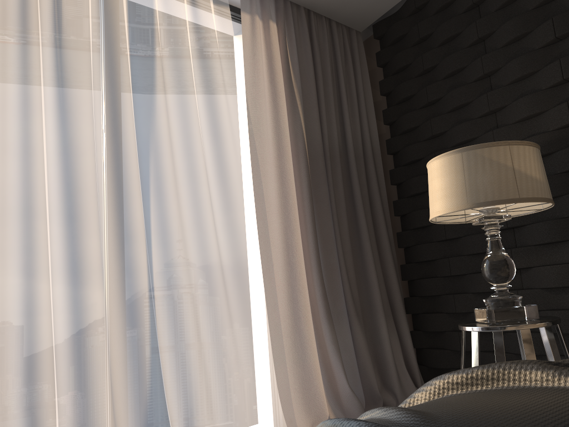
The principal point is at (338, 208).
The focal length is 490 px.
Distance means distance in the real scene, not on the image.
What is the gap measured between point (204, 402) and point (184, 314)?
0.39 m

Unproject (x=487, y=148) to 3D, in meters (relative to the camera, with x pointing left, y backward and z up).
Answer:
(-0.53, -1.72, 0.21)

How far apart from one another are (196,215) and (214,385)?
0.77 m

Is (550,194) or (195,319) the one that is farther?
(195,319)

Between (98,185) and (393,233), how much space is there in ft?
5.90

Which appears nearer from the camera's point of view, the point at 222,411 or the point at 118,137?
the point at 118,137

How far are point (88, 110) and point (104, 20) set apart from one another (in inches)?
18.7

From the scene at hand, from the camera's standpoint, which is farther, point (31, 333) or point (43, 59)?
point (43, 59)

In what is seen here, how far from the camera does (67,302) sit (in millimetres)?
1867

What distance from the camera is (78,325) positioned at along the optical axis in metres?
1.84

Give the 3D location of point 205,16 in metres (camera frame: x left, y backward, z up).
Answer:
(0.67, -2.49, 0.98)

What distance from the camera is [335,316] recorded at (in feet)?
8.55

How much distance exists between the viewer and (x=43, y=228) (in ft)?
5.81

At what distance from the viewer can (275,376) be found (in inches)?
95.3

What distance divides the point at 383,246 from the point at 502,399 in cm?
237

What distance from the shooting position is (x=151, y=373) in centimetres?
195

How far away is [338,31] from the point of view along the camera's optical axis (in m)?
3.23

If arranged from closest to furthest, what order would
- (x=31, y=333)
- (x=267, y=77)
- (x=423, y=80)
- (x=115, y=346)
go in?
1. (x=31, y=333)
2. (x=115, y=346)
3. (x=267, y=77)
4. (x=423, y=80)

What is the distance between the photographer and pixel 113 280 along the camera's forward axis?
2.01 meters

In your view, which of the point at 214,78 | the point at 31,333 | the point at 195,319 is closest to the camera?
the point at 31,333

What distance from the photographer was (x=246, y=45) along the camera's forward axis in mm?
2645

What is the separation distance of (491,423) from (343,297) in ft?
7.09

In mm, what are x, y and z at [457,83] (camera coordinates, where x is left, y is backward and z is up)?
(-659, -2697, 692)
